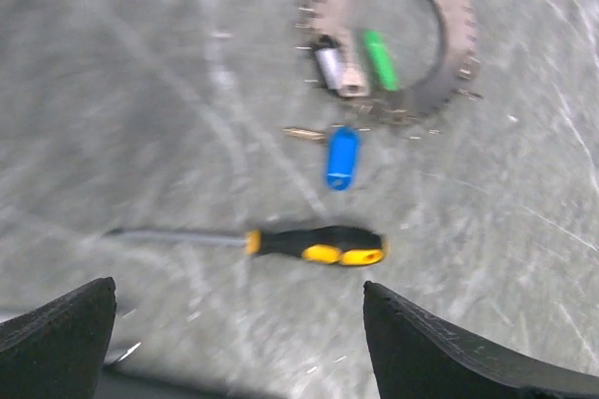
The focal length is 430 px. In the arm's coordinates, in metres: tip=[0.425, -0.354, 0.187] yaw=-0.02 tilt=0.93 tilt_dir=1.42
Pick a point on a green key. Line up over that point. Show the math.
Green key: at (374, 44)
Going straight down, the gripper lands at: (207, 269)
Error right in the image: about 0.123 m
Error up in the image: about 0.171 m
Image right, in the arm's axes = (cos(yaw), sin(yaw)) = (cos(-0.02), sin(-0.02)) = (1.000, -0.020)
Image up, in the arm's axes = (-sin(yaw), cos(yaw)) = (0.020, 1.000)
Move = error right * image right + error up * image up = 0.123 * (1.000, -0.020) + 0.171 * (0.020, 1.000) = (0.126, 0.169) m
New position = tip + move = (0.425, -0.354) + (0.126, 0.169) = (0.551, -0.185) m
Length of the move = sqrt(0.126^2 + 0.169^2) = 0.211 m
Lined up before the move (within 0.02 m)? 0.211 >= 0.02, so no
